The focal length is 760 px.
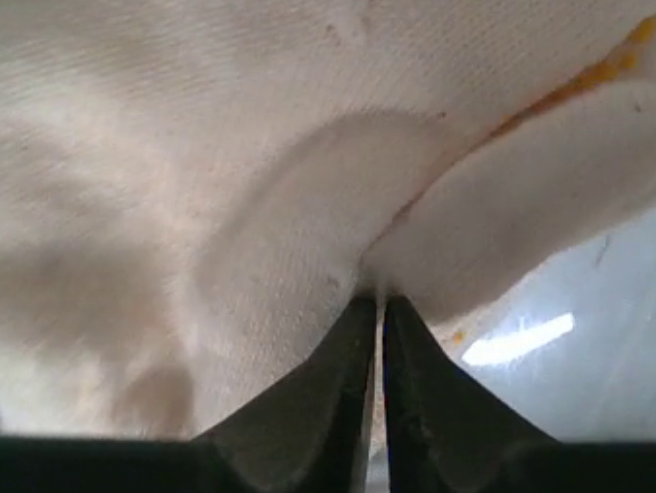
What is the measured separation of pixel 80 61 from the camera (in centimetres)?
13.0

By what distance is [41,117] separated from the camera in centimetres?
13.5

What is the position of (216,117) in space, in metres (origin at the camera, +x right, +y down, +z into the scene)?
(-0.019, -0.022, 0.132)

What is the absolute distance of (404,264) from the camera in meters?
0.139

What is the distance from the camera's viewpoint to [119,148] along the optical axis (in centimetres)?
13.8

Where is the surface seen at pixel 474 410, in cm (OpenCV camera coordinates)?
(1.7, 1.9, 8.8)

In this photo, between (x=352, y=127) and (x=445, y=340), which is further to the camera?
(x=445, y=340)

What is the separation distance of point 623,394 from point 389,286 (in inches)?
2.67

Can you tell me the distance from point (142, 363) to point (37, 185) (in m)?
0.041

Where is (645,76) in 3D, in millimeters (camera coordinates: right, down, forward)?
(53, -29, 123)

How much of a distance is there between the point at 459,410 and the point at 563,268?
0.079 meters

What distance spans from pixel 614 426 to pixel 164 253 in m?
0.109

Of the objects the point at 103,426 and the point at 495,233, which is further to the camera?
the point at 103,426

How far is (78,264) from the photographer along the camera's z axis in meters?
0.148

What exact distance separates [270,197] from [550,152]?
0.167 feet

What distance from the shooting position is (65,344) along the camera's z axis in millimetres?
150

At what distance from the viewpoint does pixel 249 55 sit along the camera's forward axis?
0.125 meters

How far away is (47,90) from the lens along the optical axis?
13.2 cm

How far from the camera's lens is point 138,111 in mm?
133

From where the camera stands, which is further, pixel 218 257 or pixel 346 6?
pixel 218 257

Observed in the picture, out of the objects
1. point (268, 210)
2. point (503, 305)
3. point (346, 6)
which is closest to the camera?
point (346, 6)

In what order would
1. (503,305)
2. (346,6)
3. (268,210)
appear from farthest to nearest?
(503,305) > (268,210) > (346,6)
